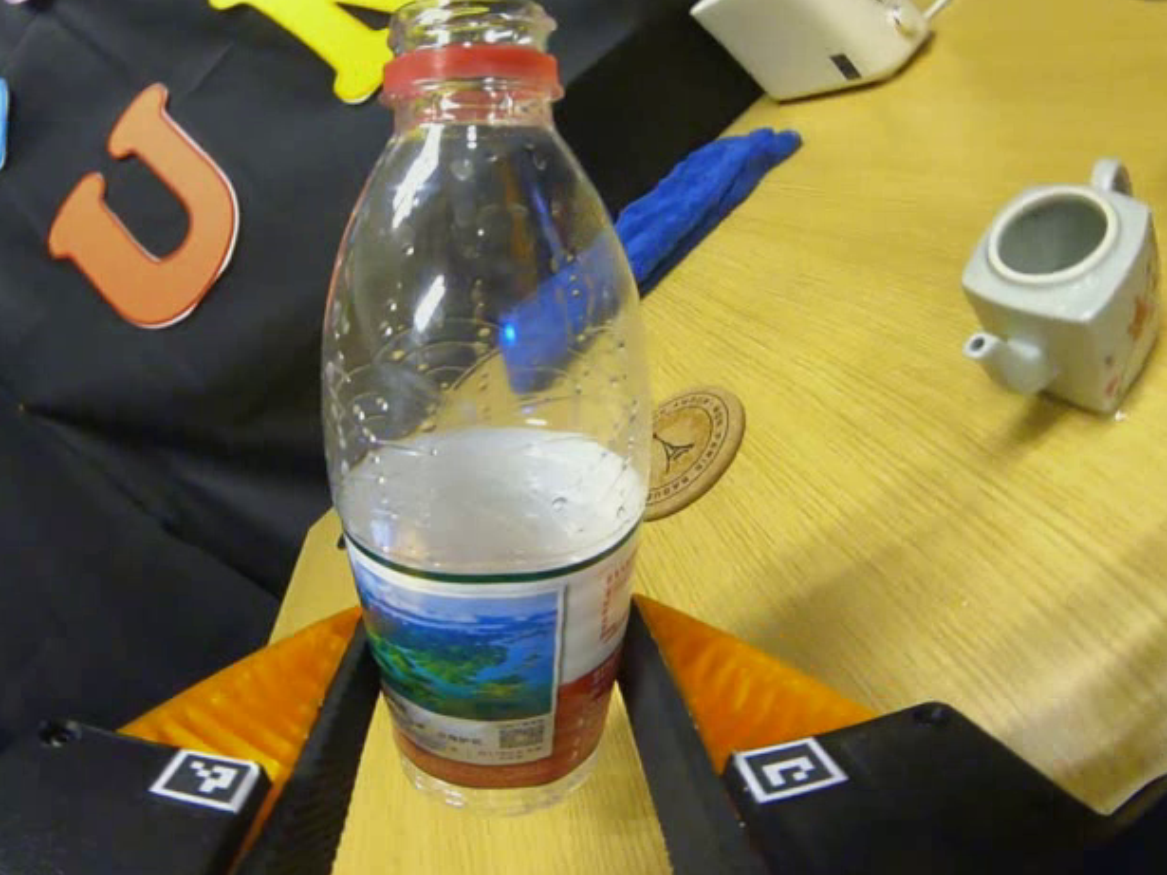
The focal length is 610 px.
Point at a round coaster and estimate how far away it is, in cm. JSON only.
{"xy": [697, 428], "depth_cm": 30.2}
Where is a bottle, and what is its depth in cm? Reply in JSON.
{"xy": [484, 374], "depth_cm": 9.3}
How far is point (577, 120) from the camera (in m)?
0.571
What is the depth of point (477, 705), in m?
0.104
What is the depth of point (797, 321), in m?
0.306
